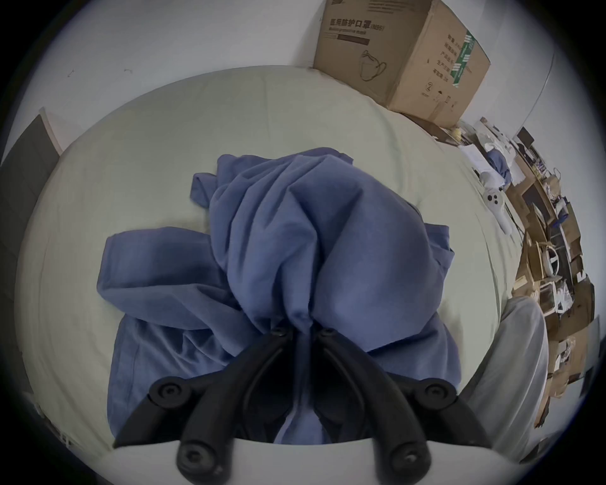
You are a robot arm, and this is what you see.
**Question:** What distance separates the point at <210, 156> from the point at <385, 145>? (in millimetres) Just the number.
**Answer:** 289

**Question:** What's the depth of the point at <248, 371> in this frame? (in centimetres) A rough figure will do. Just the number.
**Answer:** 6

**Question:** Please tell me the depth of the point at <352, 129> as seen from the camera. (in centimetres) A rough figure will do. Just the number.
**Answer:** 28

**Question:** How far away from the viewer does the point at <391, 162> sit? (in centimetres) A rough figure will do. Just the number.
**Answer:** 25

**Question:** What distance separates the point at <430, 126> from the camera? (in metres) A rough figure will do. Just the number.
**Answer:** 0.45

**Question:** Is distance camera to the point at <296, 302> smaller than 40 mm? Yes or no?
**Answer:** no

